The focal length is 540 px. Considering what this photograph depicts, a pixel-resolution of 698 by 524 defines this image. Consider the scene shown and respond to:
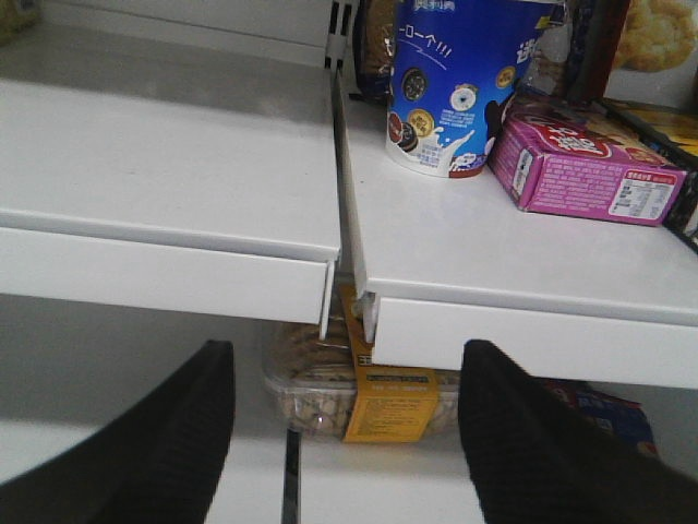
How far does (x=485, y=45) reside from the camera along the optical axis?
0.285 m

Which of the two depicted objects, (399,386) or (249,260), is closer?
(249,260)

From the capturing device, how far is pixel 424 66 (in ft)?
0.986

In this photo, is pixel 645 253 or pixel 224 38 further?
pixel 224 38

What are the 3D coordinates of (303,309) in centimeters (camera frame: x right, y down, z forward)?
(-2.0, 2.9, 24.0)

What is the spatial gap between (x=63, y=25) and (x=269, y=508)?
1.541 ft

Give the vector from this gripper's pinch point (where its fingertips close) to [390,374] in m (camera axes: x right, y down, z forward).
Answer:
(0.037, 0.083, 0.349)

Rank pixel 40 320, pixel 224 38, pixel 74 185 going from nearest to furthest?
1. pixel 74 185
2. pixel 224 38
3. pixel 40 320

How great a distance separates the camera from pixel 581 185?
0.972 ft

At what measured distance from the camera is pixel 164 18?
510 mm

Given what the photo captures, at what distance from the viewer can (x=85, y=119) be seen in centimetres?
32.6

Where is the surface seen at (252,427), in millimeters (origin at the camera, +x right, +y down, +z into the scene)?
(-91, 174, 516)

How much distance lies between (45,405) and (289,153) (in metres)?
0.359

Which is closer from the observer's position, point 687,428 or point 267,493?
point 267,493

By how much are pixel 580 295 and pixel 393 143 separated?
0.153 meters

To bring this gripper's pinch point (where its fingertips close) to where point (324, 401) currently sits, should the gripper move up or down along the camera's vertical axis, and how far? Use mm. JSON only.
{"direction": "down", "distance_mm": 106}

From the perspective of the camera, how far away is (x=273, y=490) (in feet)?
1.522

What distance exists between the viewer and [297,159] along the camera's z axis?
32.5cm

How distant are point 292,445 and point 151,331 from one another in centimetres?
21.7

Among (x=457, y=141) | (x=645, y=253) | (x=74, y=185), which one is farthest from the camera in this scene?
(x=457, y=141)

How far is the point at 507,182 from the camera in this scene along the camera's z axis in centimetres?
32.5

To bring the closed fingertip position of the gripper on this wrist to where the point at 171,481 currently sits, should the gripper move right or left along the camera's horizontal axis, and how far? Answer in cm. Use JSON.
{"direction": "left", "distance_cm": 2.5}

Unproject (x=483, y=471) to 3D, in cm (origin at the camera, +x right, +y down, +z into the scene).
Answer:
(2.6, 4.3, 10.4)

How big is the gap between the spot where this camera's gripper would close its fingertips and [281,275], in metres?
0.119

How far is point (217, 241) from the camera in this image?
0.771 ft

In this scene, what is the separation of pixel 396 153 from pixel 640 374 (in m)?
0.182

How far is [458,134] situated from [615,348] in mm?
146
